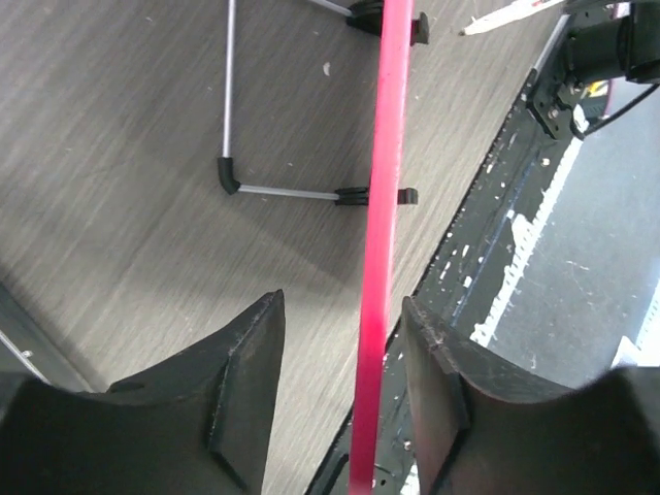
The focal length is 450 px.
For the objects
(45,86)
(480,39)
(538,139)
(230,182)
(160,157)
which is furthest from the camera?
(538,139)

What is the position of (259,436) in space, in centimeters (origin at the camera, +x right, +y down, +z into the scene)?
(-1.7, 4.7, 11.1)

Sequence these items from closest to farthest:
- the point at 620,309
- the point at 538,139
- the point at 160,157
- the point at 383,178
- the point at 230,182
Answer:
the point at 383,178 < the point at 160,157 < the point at 230,182 < the point at 538,139 < the point at 620,309

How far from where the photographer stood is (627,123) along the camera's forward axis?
0.605 metres

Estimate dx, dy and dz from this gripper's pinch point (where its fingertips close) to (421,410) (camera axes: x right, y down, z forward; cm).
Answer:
(1.9, 2.2, -4.0)

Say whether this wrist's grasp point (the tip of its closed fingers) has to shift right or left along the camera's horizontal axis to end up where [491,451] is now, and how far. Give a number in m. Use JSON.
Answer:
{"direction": "right", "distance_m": 0.017}

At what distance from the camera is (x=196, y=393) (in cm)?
6.8

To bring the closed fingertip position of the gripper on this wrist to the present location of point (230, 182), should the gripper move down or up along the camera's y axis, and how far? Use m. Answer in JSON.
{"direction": "up", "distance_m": 0.065}

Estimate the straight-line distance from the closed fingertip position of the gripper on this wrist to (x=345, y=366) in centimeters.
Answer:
25.9

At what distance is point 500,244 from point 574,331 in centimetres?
21.1

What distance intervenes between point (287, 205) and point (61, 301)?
16.2 centimetres

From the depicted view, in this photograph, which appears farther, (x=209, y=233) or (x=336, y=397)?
(x=336, y=397)

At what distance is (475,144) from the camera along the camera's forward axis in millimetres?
452

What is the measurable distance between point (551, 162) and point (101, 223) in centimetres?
47.8

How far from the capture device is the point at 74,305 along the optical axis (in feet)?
0.916

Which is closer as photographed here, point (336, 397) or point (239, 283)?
point (239, 283)

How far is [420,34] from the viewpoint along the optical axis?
0.368 m

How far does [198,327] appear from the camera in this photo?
0.321m

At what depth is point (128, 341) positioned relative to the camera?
29.7cm

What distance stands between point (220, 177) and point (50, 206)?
10.4 cm

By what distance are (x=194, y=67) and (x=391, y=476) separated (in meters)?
0.394

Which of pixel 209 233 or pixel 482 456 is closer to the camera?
pixel 482 456

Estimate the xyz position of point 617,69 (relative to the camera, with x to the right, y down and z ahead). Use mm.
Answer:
(312, -193, 468)

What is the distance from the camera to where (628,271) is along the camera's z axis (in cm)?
65.3

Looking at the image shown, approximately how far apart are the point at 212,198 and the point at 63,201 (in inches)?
3.54

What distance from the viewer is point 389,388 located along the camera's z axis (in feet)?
1.388

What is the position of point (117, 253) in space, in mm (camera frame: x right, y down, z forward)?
(-135, 4, 288)
